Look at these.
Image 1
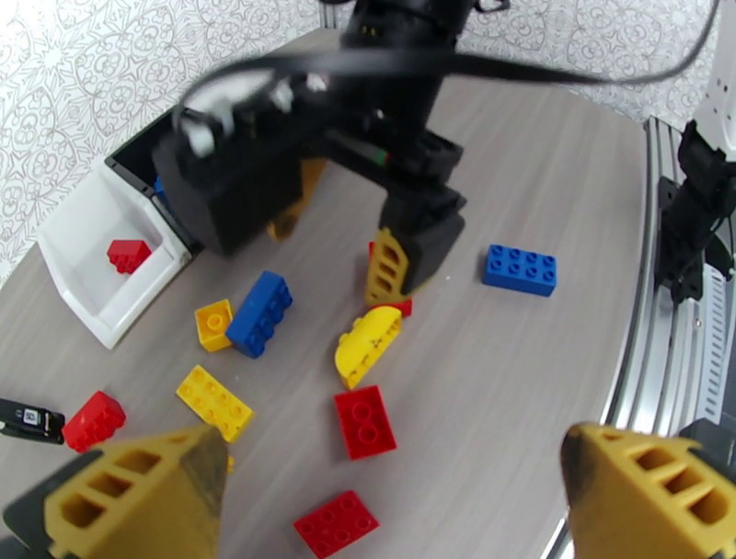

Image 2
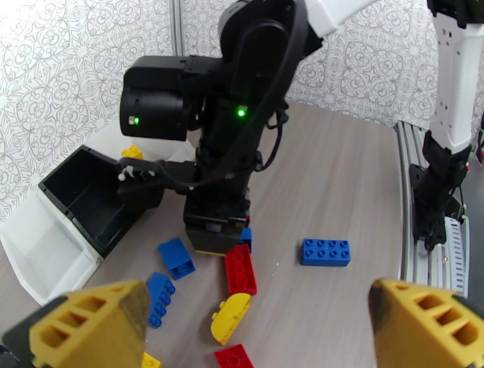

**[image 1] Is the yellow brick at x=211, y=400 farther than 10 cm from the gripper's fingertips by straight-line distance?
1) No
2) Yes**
2)

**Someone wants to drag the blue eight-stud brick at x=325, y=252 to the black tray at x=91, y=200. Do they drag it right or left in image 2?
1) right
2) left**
2)

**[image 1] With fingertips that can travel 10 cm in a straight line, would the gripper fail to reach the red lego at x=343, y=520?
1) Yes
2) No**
1)

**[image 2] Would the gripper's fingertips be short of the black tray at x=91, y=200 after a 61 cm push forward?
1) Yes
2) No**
2)

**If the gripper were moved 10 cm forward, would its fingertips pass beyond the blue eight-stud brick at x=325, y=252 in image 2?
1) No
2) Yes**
1)

